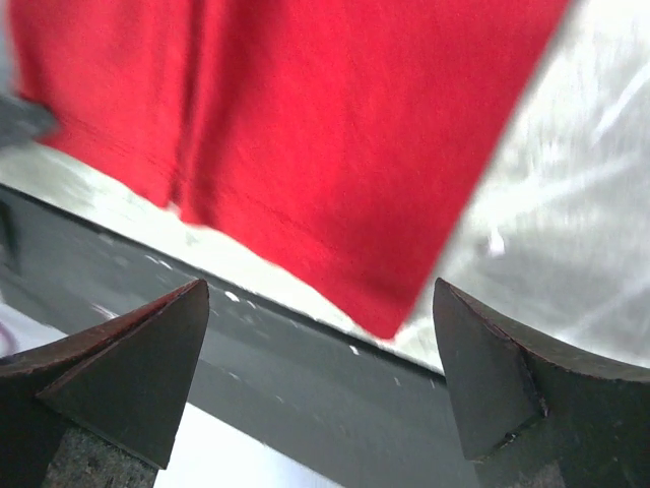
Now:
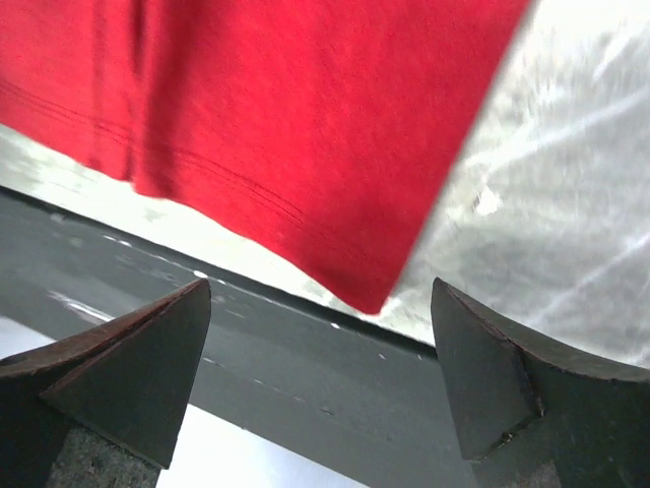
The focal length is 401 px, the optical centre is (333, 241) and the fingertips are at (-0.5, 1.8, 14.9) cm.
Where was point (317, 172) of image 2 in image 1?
[342, 210]
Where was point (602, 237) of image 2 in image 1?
[603, 279]
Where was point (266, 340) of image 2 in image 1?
[289, 360]
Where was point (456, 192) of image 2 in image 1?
[467, 235]
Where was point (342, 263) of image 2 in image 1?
[361, 292]
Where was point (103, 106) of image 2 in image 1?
[154, 143]
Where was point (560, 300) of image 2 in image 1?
[565, 334]
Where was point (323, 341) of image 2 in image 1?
[342, 364]
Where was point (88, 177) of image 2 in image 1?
[138, 205]
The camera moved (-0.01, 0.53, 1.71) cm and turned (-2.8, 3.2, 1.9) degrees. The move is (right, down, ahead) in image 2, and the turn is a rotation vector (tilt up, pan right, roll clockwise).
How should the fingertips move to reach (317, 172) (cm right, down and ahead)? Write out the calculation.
In image 1: (342, 210)
Lens distortion: small
Without the rotation = (342, 210) rotated by (2.8, -3.2, -1.9) degrees = (318, 190)
Disparity in y = 190 − 172 = 18 px
Pixels from centre = 190 − 241 = -51 px
Depth = (focal length × move down − pixels from centre × move ahead) ÷ disparity = (401 × 0.53 − (-51) × 1.71) ÷ 18 = (212.53 − (-87.21)) ÷ 18 = 299.74 ÷ 18 = 16.7 cm
Right of the camera = (x − centre x) × depth ÷ focal length = (317 − 333) × 16.7 ÷ 401 = -0.7 cm
Down from the camera = (y − centre y) × depth ÷ focal length = (172 − 241) × 16.7 ÷ 401 = -2.9 cm
From the fingertips = (right, down, depth) − fingertips = (-0.7, -2.9, 16.7) − (-0.5, 1.8, 14.9) = (-0.2, -4.7, 1.8) cm
Is that point where the fingertips would close? no
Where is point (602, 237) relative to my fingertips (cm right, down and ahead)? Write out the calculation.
In image 1: (603, 279)
Lens distortion: small
Without the rotation = (603, 279) rotated by (2.8, -3.2, -1.9) degrees = (572, 250)
Disparity in x = 572 − 602 = -30 px
Pixels from centre = 572 − 333 = 239 px
Depth = (focal length × move right − pixels from centre × move ahead) ÷ disparity = (401 × (-0.01) − 239 × 1.71) ÷ (-30) = (-4.01 − 408.69) ÷ (-30) = -412.7 ÷ (-30) = 13.8 cm
Right of the camera ≈ 9.4 cm
Down from the camera ≈ -0.2 cm
From the fingertips = (right, down, depth) − fingertips = (9.4, -0.2, 13.8) − (-0.5, 1.8, 14.9) = (9.9, -2.0, -1.1) cm
Is that point where the fingertips would close? no
